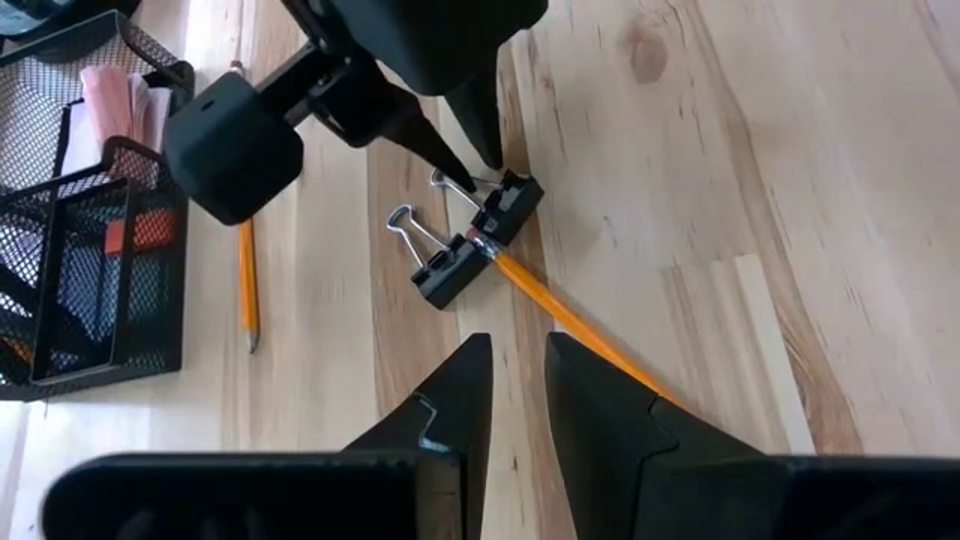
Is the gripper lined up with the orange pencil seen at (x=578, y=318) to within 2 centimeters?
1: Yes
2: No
2

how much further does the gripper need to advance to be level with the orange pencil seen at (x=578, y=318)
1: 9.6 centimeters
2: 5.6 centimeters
1

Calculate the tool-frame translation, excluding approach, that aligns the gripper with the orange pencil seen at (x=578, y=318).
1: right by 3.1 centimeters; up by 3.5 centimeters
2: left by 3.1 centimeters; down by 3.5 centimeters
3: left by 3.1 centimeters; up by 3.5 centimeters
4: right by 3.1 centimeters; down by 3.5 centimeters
4

